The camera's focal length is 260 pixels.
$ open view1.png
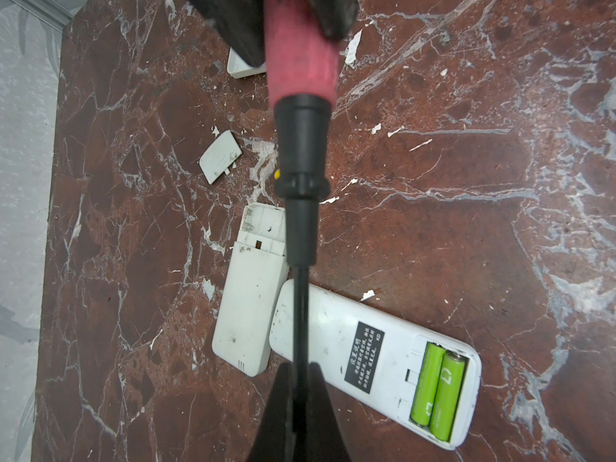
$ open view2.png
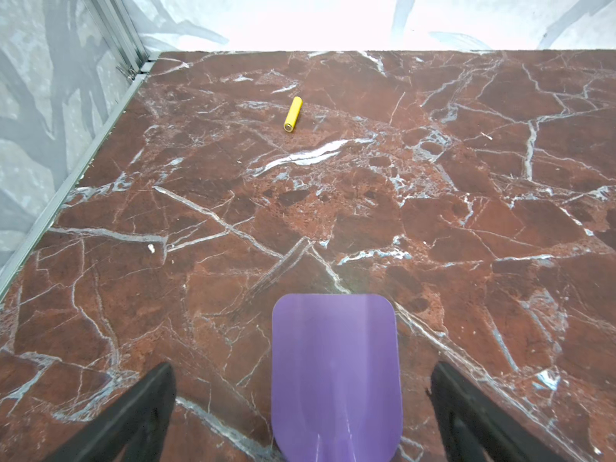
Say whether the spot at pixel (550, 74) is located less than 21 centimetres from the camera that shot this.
No
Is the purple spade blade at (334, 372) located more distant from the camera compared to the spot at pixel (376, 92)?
No
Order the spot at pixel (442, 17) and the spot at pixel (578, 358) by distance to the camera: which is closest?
The spot at pixel (578, 358)
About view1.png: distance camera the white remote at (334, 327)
17.8 centimetres
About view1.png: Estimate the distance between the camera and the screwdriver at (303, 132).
6.7 centimetres
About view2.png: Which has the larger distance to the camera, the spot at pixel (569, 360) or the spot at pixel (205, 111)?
The spot at pixel (205, 111)
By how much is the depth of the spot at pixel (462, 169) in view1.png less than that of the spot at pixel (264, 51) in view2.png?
20.4 centimetres
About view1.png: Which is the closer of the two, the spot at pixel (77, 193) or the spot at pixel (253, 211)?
The spot at pixel (253, 211)
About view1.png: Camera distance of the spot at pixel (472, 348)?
14.9 centimetres
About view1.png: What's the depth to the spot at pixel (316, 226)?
7.3 centimetres
